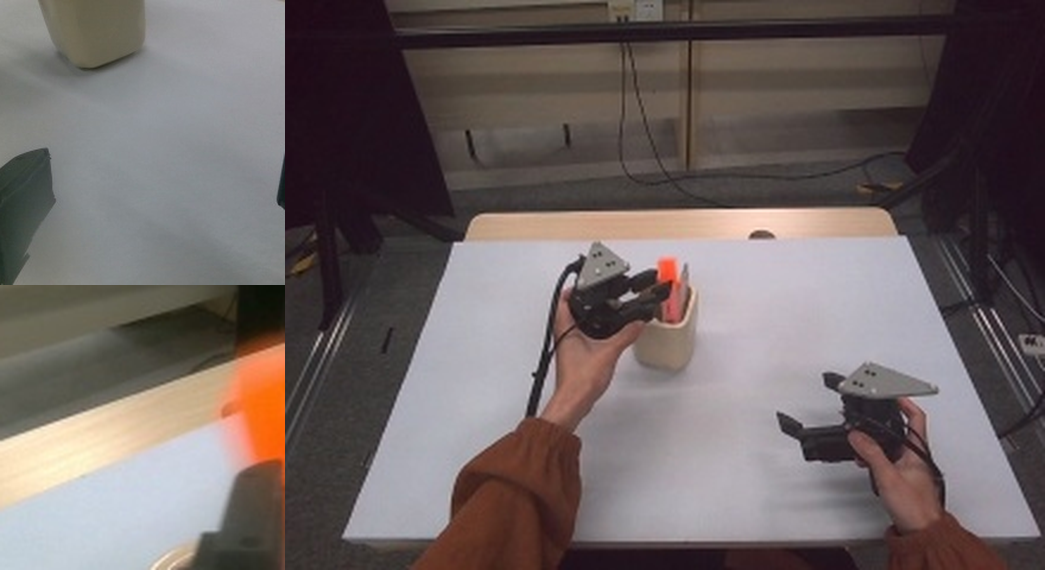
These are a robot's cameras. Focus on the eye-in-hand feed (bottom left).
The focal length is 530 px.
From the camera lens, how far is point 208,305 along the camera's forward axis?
2.190 metres

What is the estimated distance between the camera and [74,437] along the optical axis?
0.428 meters

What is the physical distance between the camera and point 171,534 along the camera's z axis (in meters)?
0.296

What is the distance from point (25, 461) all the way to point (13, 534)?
0.337ft

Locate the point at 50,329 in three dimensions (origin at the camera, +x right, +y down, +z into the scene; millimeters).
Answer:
(-233, -257, 1560)

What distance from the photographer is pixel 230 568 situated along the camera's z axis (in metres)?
0.074

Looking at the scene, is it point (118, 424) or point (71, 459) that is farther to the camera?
point (118, 424)

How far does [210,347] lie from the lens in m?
1.987

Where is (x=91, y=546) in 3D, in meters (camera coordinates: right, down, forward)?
(-0.026, 0.064, 0.297)

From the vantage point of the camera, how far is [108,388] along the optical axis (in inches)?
70.13

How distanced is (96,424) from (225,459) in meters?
0.128

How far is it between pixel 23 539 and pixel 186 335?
1.822 m

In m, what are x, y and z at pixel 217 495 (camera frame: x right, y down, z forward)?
(0.045, 0.041, 0.318)

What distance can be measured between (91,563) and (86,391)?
4.957 feet

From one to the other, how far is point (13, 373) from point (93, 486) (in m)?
1.599

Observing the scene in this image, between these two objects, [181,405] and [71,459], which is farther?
[181,405]

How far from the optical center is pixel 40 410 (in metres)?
1.705

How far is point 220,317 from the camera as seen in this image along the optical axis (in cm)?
216.5

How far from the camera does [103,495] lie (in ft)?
1.086

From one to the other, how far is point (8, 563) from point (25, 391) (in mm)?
1537
